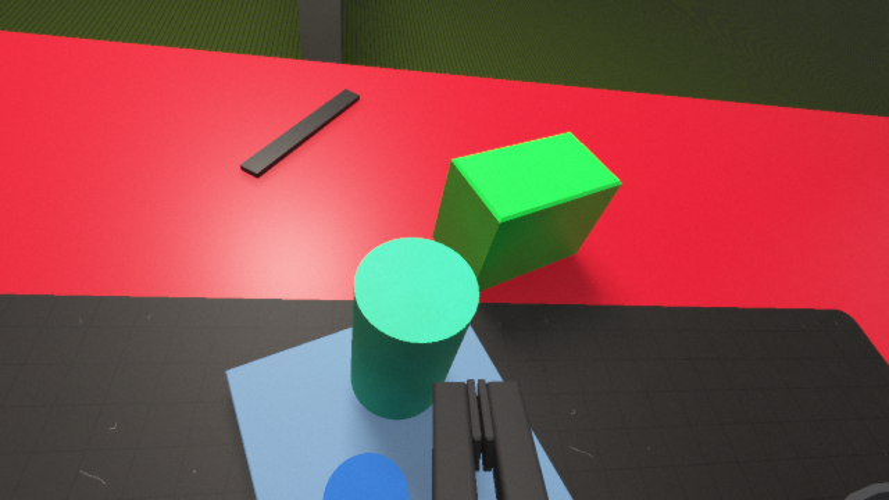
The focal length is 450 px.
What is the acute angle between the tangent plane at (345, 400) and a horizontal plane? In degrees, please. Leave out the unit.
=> 0
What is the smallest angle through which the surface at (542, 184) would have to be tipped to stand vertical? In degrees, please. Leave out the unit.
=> 90
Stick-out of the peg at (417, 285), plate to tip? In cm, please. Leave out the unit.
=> 7
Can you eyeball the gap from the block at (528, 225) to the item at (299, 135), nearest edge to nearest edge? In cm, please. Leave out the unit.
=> 11
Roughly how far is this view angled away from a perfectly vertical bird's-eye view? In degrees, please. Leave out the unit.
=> 40
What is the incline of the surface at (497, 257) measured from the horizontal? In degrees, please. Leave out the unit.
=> 90
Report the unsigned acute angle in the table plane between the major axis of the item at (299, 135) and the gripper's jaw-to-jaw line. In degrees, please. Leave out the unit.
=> 62
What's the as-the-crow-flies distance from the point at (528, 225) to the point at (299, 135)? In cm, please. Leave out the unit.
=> 17
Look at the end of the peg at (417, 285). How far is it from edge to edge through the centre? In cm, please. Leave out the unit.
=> 4
